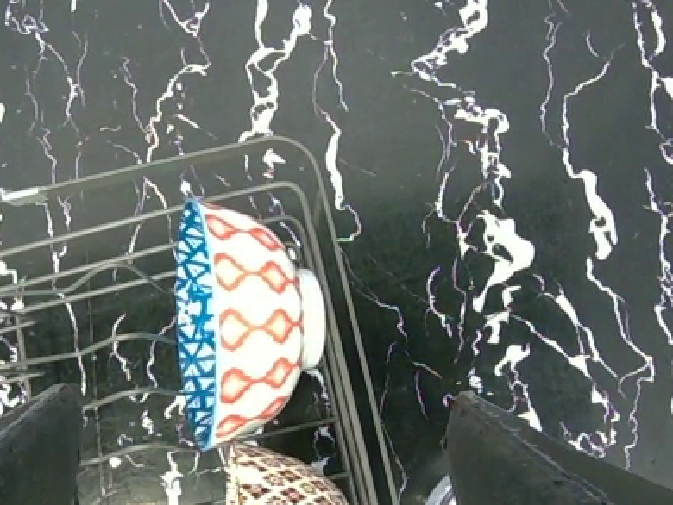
Question: ok so the spot at x=553, y=61 and the spot at x=169, y=493, which one is further away from the camera in this shot
(a) the spot at x=553, y=61 (b) the spot at x=169, y=493
Answer: (a) the spot at x=553, y=61

Question: How far off is the spot at x=349, y=142 from whoever took this picture?
(a) 0.66 m (b) 0.18 m (c) 0.27 m (d) 0.42 m
Answer: (d) 0.42 m

Question: So how far away from us is the spot at x=470, y=57 in this picture?
(a) 0.43 m (b) 0.31 m
Answer: (a) 0.43 m

Question: Check whether the distance from the camera to the spot at x=451, y=292 is below 0.5 m.
(a) Yes (b) No
Answer: (a) Yes

